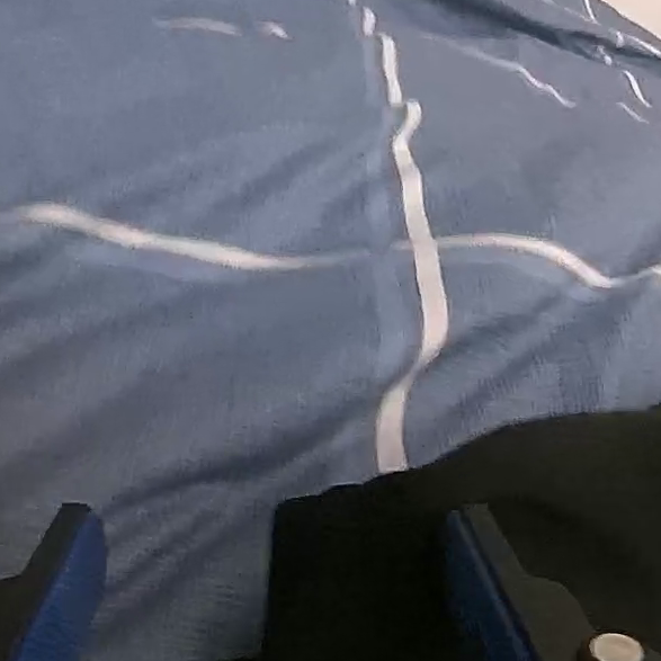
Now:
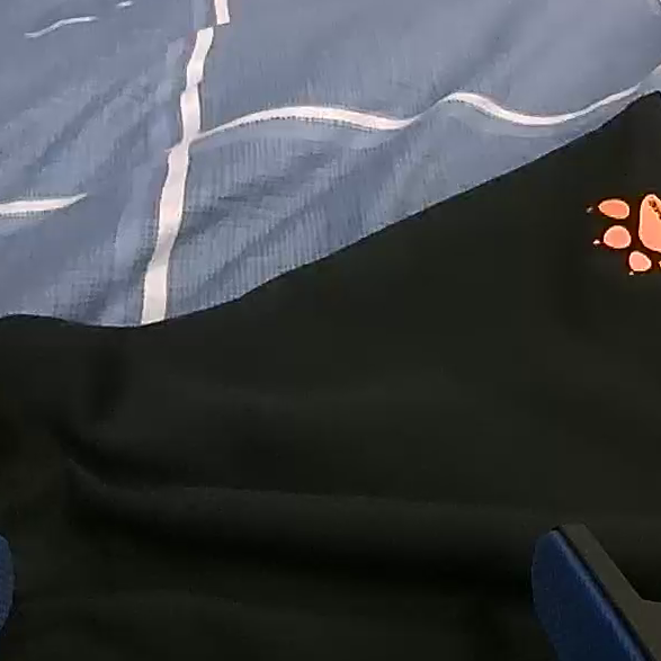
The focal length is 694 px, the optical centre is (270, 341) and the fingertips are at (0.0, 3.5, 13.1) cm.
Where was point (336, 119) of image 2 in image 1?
[565, 264]
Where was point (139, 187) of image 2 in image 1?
[383, 284]
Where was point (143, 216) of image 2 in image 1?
[406, 328]
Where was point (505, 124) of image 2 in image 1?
out of view
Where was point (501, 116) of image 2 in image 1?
out of view
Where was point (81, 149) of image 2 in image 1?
[291, 203]
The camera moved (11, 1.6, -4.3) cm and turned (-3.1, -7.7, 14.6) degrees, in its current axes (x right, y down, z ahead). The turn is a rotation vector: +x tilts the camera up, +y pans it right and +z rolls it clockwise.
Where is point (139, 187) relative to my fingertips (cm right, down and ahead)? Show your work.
Same point in image 1: (383, 284)
Lens distortion: small
Without the rotation = (383, 284) rotated by (3.1, 7.7, -14.6) degrees = (458, 204)
Shift in x = 458 - 139 = 319 px
Pixels from centre = 458 - 270 = 188 px
Depth = (focal length × move right - pixels from centre × move ahead) / shift = (694 × 11 - 188 × (-4.3)) / 319 = (7634 - (-808.4)) / 319 = 8442.4 / 319 = 26.5 cm
Right of the camera ≈ -5.2 cm
Down from the camera ≈ -6.0 cm
From the fingertips = (right, down, depth) - fingertips = (-5.2, -6.0, 26.5) - (0.0, 3.5, 13.1) = (-5.2, -9.5, 13.4) cm
Would closing now pinch that exact spot? no
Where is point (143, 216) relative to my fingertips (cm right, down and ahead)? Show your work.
Same point in image 1: (406, 328)
Lens distortion: small
Without the rotation = (406, 328) rotated by (3.1, 7.7, -14.6) degrees = (493, 242)
Shift in x = 493 - 143 = 350 px
Pixels from centre = 493 - 270 = 223 px
Depth = (focal length × move right - pixels from centre × move ahead) / shift = (694 × 11 - 223 × (-4.3)) / 350 = (7634 - (-958.9)) / 350 = 8592.9 / 350 = 24.6 cm
Right of the camera = (x - centre x) × depth / focal length = (143 - 270) × 24.6 / 694 = -4.5 cm
Down from the camera = (y - centre y) × depth / focal length = (216 - 341) × 24.6 / 694 = -4.4 cm
From the fingertips = (right, down, depth) - fingertips = (-4.5, -4.4, 24.6) - (0.0, 3.5, 13.1) = (-4.5, -7.9, 11.5) cm
Would closing now pinch that exact spot? no
